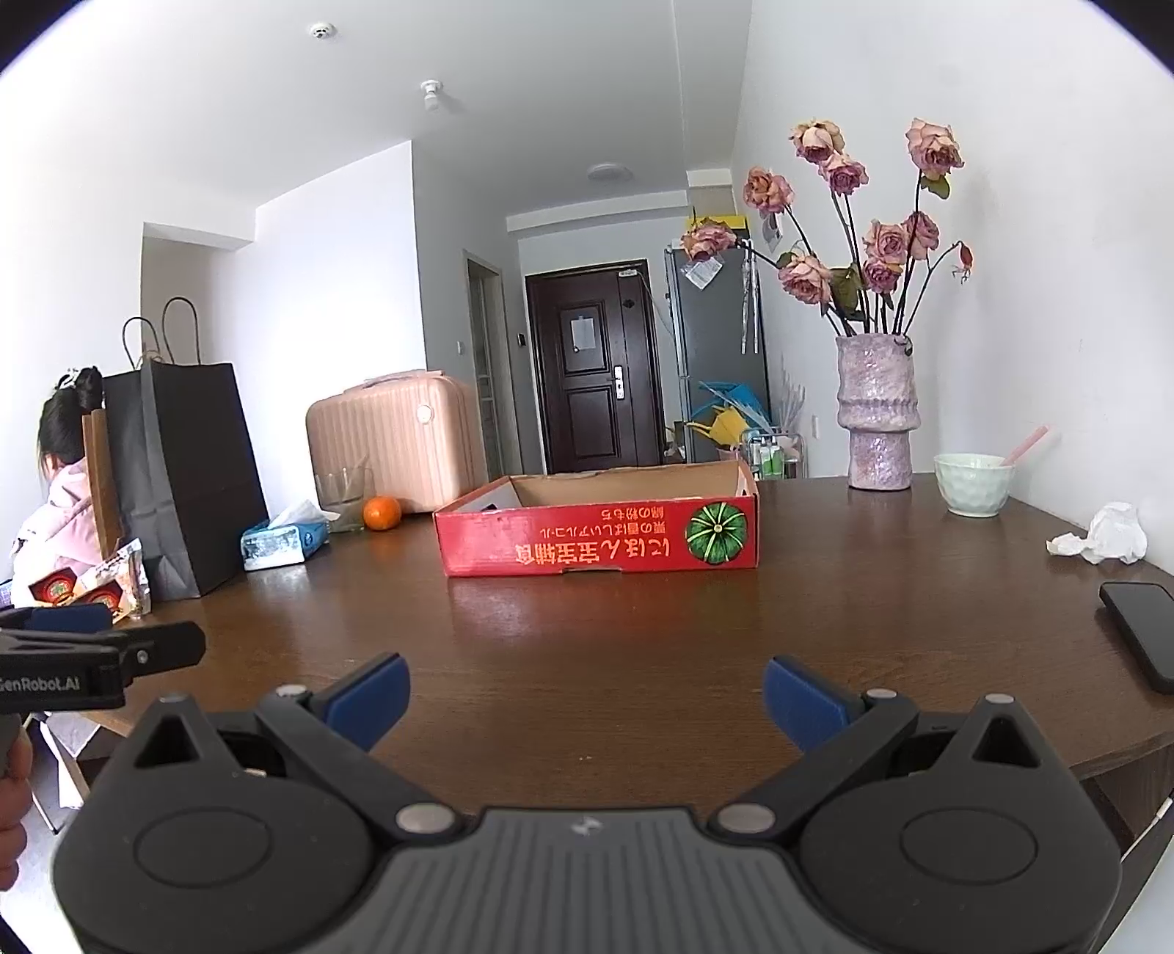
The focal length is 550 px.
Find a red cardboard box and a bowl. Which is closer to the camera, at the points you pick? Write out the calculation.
Red cardboard box: pixel (682, 514), depth ≈ 49.4 cm
Bowl: pixel (972, 481), depth ≈ 54.7 cm
Compare the depths: 49.4 < 54.7
Closer: red cardboard box
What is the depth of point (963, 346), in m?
0.749
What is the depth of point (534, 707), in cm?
31.5
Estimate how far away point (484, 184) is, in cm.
360.2
